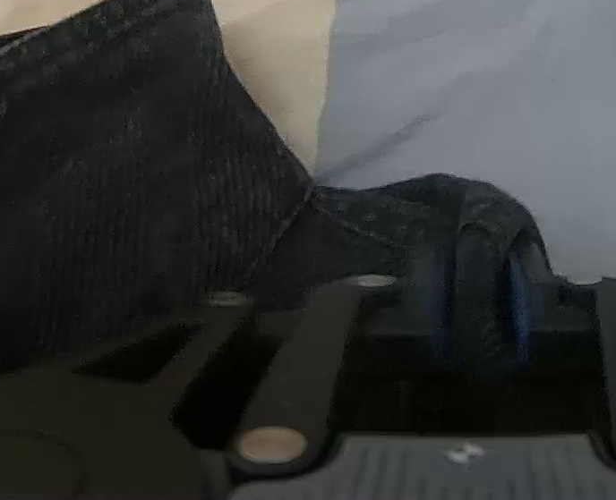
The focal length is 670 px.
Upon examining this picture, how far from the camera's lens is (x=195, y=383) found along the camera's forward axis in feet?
0.252

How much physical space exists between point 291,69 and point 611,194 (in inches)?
5.21

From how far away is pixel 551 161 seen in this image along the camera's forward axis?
0.206 metres

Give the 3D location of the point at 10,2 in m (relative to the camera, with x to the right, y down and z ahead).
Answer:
(-0.187, -0.135, 0.356)

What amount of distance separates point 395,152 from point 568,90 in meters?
0.066

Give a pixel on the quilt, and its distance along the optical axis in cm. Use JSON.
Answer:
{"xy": [547, 35], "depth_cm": 23.1}

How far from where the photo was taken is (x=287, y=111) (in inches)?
9.71

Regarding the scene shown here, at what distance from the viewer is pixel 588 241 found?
18.9cm

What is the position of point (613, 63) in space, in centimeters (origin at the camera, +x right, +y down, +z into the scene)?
(11.0, -6.6, 21.7)

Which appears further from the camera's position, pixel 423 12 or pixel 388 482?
pixel 423 12

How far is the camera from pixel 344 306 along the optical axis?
0.308ft

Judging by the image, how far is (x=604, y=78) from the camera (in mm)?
215

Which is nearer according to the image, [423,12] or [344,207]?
[344,207]

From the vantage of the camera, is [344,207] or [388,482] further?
[344,207]

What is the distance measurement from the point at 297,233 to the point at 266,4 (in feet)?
0.449

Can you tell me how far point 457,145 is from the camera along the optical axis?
0.720 ft

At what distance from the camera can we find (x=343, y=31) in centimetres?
25.9

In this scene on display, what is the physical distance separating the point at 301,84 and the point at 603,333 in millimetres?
192
